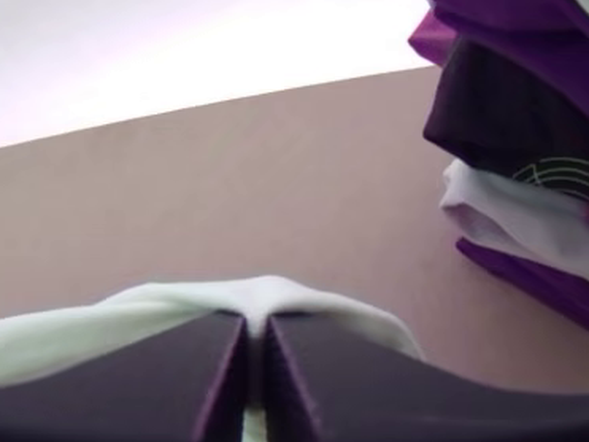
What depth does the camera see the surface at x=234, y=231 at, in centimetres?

about 34.2 cm

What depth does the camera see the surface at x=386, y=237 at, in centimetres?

about 30.9 cm

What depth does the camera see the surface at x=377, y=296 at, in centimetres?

about 29.3 cm

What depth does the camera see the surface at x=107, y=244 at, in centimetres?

about 36.8 cm

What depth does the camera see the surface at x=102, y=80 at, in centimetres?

about 48.2 cm

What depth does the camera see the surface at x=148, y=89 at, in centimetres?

about 48.9 cm

